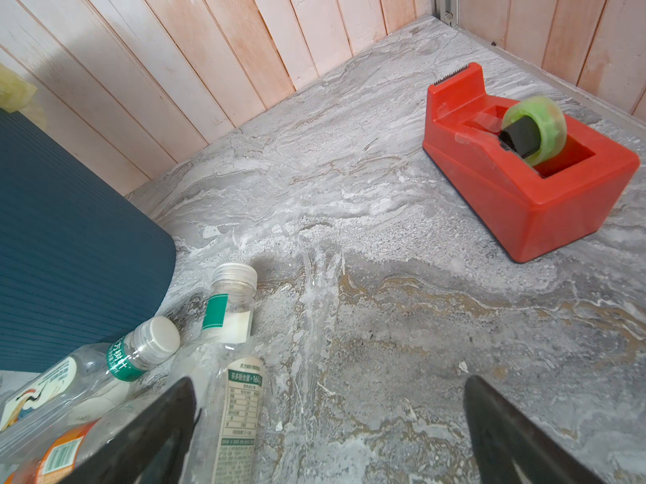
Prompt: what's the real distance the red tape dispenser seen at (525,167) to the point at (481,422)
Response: Around 14 cm.

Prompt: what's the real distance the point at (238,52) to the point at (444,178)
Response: Around 40 cm.

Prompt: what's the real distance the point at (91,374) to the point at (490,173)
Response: Around 37 cm.

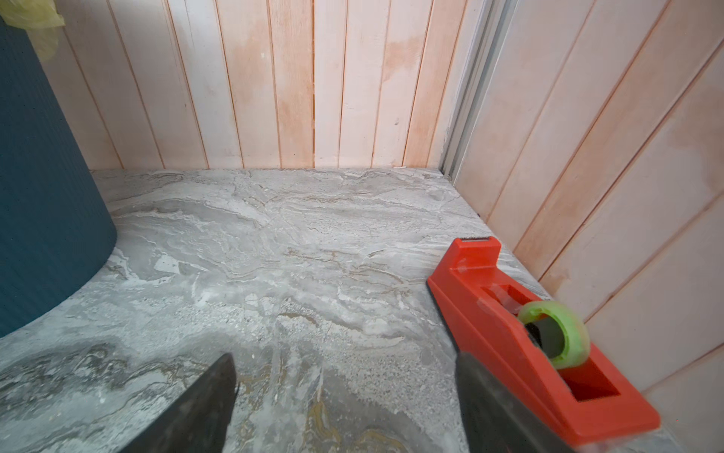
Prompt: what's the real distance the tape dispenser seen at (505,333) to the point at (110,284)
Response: Around 35 cm.

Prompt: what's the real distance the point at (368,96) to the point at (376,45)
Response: Around 7 cm.

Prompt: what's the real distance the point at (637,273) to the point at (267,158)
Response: Around 53 cm.

